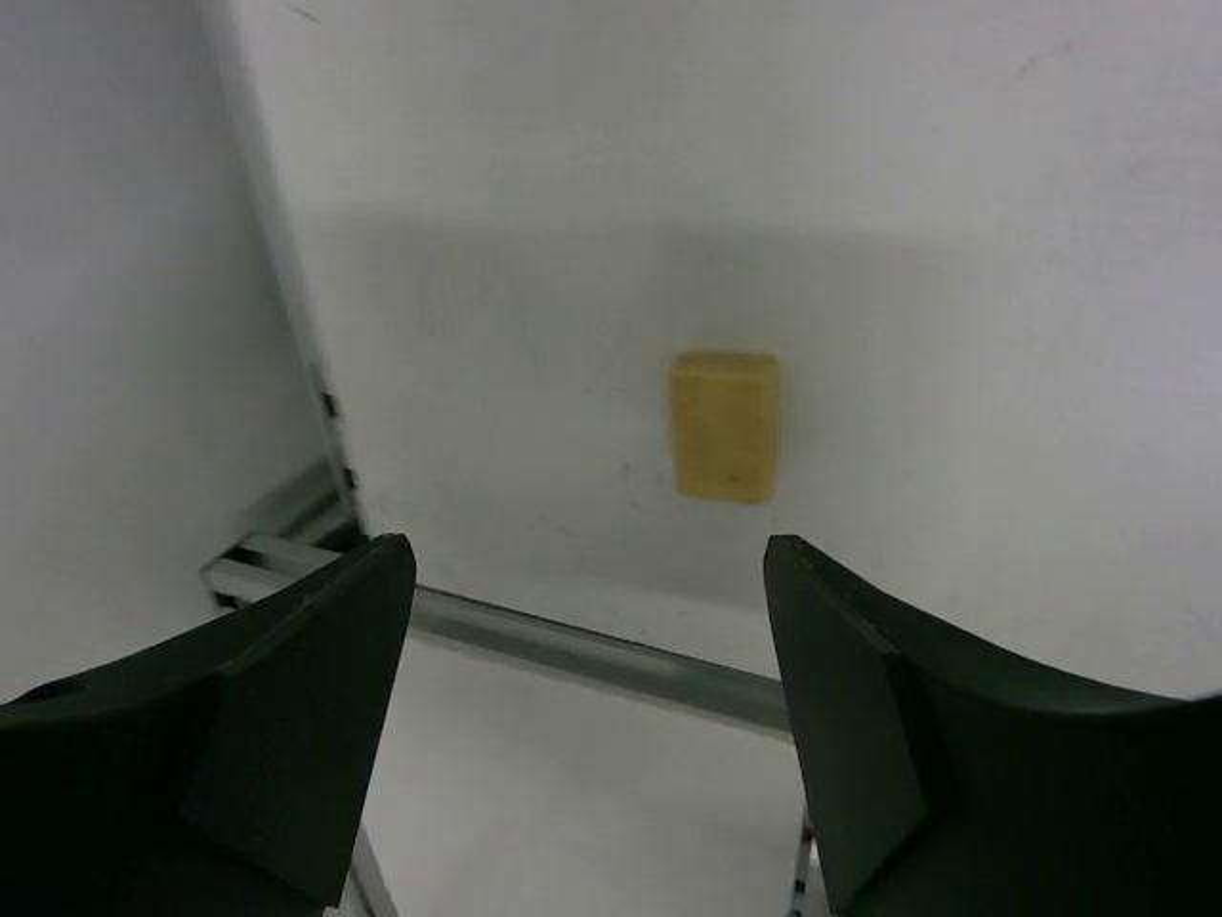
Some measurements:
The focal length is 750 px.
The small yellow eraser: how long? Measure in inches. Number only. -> 1.3
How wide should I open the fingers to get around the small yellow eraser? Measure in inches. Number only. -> 0.9
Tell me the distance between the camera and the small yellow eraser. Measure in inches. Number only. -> 6.3
